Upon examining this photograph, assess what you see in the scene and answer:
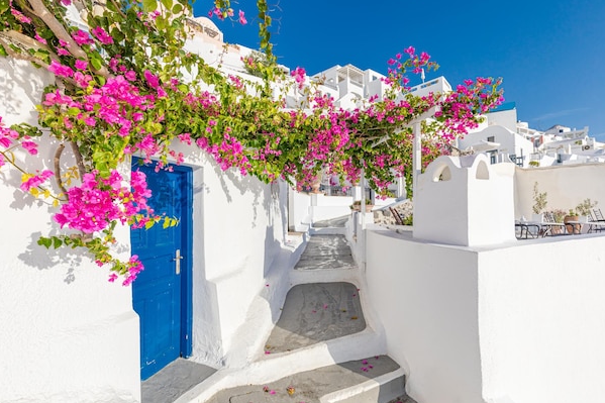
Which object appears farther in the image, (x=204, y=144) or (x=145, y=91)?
(x=204, y=144)

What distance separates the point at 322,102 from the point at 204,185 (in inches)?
98.6

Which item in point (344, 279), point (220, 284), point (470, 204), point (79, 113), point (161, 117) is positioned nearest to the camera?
point (79, 113)

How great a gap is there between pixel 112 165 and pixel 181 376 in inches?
114

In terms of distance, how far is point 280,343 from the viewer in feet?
14.3

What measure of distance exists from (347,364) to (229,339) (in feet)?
5.98

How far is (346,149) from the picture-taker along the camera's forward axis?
5515mm

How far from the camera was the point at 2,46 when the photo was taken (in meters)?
1.94

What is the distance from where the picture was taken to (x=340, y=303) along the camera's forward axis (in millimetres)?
5787

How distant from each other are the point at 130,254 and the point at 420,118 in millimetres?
4563

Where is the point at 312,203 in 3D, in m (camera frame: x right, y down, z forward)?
(0.64, 0.11, 17.62)

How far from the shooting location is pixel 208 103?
3.54 metres

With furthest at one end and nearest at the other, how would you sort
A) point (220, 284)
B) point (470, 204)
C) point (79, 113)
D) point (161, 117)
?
1. point (220, 284)
2. point (470, 204)
3. point (161, 117)
4. point (79, 113)

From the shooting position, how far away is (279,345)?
4.30m

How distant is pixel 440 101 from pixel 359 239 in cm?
372

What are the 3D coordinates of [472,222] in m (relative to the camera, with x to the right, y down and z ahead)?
(2.01, 0.25, 3.29)

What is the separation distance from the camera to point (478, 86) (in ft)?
13.6

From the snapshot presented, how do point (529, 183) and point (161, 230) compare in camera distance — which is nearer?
point (161, 230)

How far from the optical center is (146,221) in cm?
228

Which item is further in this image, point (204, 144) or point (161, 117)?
point (204, 144)

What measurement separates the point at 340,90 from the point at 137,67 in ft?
128

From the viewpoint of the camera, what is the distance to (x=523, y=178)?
7850 mm

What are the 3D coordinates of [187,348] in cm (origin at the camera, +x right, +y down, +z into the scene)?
(-161, 206, 394)
